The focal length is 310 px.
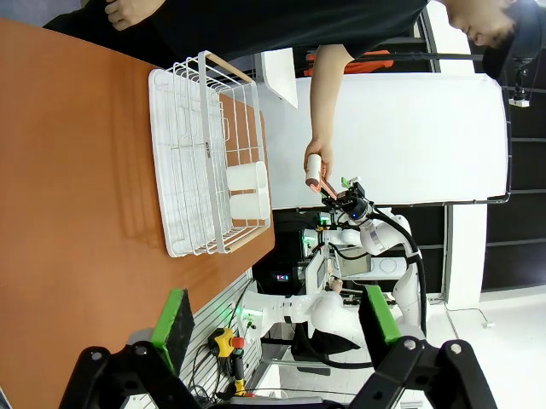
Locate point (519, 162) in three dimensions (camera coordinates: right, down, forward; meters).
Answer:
(2.859, -0.542, 2.735)

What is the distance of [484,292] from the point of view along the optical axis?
3163mm

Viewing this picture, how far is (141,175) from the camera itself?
56.9cm

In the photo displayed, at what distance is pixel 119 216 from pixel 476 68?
11.306 feet

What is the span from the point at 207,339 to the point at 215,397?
0.18 metres

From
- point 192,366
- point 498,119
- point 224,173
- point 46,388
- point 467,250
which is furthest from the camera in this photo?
point 467,250

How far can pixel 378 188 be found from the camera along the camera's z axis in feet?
6.20

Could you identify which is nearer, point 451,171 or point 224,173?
point 224,173

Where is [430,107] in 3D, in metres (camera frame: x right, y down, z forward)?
(0.984, -0.633, 1.689)

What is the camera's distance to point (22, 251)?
318mm

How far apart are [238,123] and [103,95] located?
22.68 inches

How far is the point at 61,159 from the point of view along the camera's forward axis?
39.0cm

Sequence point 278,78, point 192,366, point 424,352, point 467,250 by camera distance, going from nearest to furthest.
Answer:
1. point 424,352
2. point 192,366
3. point 278,78
4. point 467,250

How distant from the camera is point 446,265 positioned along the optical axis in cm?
324.3

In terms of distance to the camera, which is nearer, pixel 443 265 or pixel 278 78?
pixel 278 78

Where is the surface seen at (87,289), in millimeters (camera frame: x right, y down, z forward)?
(-299, 129, 426)

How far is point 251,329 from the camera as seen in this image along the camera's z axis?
94.1cm

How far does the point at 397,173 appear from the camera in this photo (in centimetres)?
183.8

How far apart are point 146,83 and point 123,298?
1.420ft

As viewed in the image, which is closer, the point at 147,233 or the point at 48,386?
the point at 48,386

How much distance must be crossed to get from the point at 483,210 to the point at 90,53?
144.27 inches

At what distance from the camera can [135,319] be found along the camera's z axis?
520 millimetres

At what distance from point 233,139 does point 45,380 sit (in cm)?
83.1
